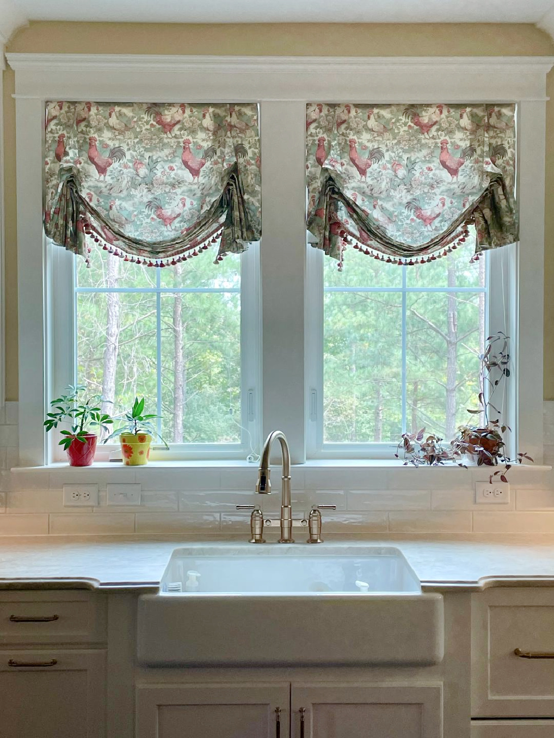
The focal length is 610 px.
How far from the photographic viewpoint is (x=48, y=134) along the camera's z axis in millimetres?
2336

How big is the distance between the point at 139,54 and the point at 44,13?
0.36m

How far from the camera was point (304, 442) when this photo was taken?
238 centimetres

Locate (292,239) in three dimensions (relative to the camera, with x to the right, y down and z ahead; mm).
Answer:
(60, -496, 2346)

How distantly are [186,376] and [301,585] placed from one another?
92cm

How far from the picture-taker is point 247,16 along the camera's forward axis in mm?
2281

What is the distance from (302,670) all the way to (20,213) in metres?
1.88

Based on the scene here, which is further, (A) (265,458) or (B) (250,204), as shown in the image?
(B) (250,204)

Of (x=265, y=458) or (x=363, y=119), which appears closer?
(x=265, y=458)

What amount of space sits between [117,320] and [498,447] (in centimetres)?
157

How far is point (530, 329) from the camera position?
2371mm

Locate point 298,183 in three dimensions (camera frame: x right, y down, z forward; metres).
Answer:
(0.08, -0.71, 2.34)

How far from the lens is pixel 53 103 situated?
92.2 inches

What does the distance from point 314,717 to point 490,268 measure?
174 centimetres

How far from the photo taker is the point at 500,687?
70.8 inches

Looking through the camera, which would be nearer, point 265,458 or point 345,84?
point 265,458

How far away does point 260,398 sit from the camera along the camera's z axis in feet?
7.98

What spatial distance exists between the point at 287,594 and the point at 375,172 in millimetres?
1574

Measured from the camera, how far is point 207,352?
97.3 inches

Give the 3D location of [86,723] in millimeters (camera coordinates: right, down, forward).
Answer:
(-551, 1026, 1774)

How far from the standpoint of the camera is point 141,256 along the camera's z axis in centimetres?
237
